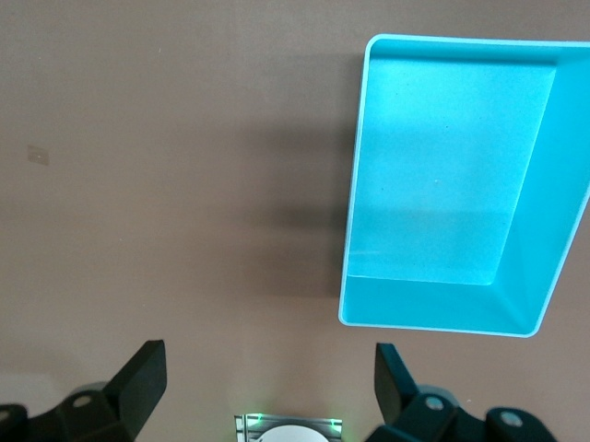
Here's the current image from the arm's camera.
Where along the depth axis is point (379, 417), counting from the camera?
0.633 metres.
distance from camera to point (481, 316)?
0.458 metres.
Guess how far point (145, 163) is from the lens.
0.480 metres.
